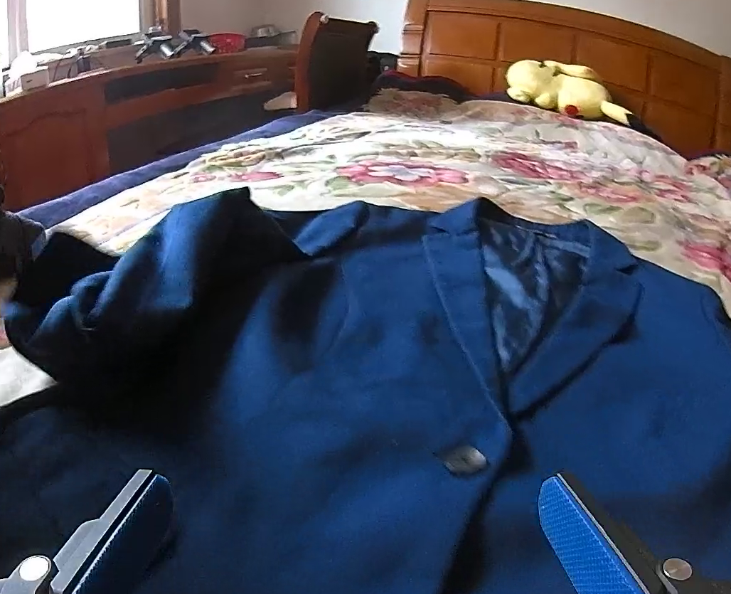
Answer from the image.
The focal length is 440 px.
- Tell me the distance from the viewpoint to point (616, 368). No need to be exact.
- 26 centimetres.
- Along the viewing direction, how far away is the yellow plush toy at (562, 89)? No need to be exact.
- 126 centimetres.
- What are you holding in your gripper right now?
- My gripper is open and isn't holding anything.
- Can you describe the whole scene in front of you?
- A dark blue jacket is spread out on a bed with a floral cover, and a yellow plush toy lies near the wooden headboard. To the left, a wooden desk with various items on it stands by a bright window. Two gripper fingers with blue pads are visible at the bottom of the view.
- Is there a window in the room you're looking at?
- Yes, at the upper left.
